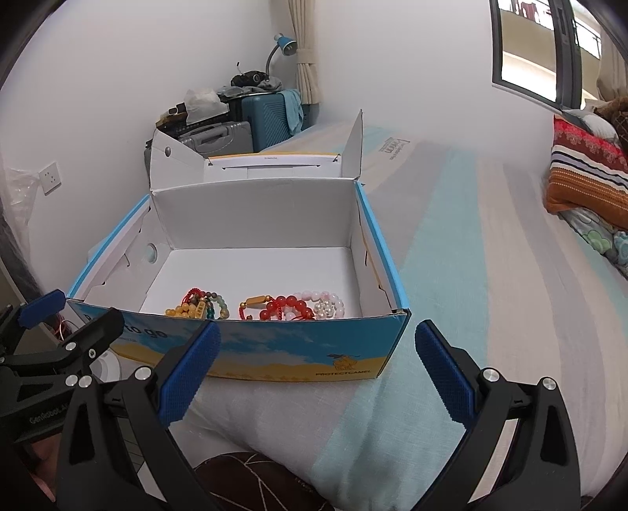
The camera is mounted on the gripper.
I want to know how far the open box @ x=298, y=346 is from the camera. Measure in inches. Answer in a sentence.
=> The estimated depth of the open box @ x=298, y=346 from the camera is 6.7 inches.
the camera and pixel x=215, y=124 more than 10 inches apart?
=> Yes.
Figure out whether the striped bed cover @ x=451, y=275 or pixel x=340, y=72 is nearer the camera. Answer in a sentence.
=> Of the striped bed cover @ x=451, y=275 and pixel x=340, y=72, the one nearer the lens is the striped bed cover @ x=451, y=275.
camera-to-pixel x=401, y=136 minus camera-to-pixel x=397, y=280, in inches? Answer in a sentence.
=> How much farther pixel x=401, y=136 is than pixel x=397, y=280 from the camera: 34.6 inches.
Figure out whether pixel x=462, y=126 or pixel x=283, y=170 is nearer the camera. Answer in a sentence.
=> Between pixel x=283, y=170 and pixel x=462, y=126, the one closer to the camera is pixel x=283, y=170.
